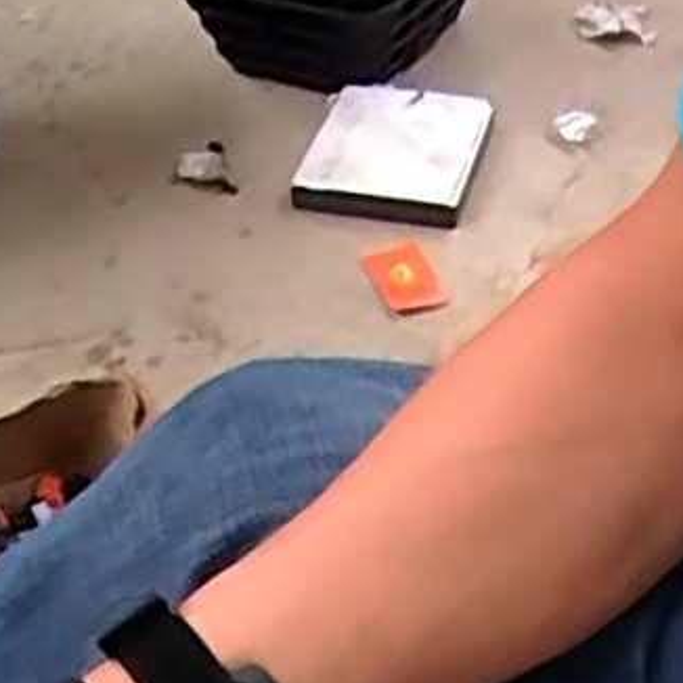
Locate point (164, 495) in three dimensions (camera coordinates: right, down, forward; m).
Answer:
(-0.065, 0.056, 0.476)

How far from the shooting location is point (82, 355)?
1046 millimetres

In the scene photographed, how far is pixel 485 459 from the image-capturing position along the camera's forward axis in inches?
14.34

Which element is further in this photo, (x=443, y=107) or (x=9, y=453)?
(x=443, y=107)

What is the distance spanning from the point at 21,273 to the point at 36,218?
0.088m

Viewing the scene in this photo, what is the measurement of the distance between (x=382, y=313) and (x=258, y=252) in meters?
0.135

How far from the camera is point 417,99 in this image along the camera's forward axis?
4.241ft

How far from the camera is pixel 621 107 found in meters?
1.323

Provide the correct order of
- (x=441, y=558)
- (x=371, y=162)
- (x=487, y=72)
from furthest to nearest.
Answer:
(x=487, y=72) > (x=371, y=162) > (x=441, y=558)

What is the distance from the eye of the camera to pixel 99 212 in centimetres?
116.8

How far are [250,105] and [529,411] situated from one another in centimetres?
104.8

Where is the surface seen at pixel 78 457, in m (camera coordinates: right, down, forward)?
(-0.180, 0.080, 0.894)

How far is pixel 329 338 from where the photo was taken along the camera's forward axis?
1.065 metres

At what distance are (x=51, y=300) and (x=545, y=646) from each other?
768mm

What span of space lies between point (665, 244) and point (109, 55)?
1182 millimetres

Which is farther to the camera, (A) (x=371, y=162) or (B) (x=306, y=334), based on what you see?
(A) (x=371, y=162)

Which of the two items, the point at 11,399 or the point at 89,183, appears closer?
the point at 11,399

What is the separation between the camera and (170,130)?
1.327 meters

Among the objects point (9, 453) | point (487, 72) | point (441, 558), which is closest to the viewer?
point (441, 558)

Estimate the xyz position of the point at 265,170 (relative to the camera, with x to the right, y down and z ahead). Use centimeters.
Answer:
(-7.2, -16.2, 121.6)

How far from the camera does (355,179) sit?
1174 millimetres

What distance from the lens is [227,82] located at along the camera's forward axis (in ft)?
4.636

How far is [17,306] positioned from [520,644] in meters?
0.767
